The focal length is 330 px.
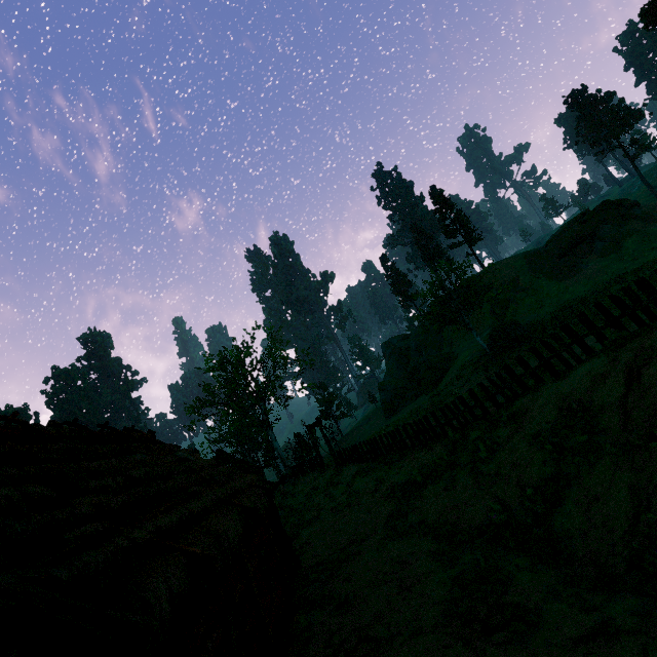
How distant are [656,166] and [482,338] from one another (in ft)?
212

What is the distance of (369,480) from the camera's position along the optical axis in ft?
56.6

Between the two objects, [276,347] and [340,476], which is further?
[276,347]

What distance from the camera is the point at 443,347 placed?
168ft

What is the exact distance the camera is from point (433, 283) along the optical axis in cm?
3362

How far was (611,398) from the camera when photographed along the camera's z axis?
24.6 feet

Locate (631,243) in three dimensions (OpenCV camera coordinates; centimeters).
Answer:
(3007, -840, 3256)

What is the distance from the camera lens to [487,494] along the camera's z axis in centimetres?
1007

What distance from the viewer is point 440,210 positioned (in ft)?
179

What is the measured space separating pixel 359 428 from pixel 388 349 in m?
16.2

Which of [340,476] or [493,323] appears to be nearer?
[340,476]

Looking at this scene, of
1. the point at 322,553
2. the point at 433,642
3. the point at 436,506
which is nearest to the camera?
the point at 433,642

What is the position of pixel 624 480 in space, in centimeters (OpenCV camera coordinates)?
(570, 293, 632)

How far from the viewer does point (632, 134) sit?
75.2 meters

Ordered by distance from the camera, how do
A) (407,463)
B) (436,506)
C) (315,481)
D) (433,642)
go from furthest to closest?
(315,481) → (407,463) → (436,506) → (433,642)

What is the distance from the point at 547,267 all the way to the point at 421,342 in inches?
866

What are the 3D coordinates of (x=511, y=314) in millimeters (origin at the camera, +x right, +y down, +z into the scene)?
(22225, -1681, 39844)

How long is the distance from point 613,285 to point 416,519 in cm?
2845

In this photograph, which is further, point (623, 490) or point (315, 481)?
point (315, 481)

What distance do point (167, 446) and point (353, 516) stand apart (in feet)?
29.4

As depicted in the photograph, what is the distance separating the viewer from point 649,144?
54.8 m

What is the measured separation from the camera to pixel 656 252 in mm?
29781

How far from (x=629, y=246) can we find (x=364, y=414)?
5276 centimetres
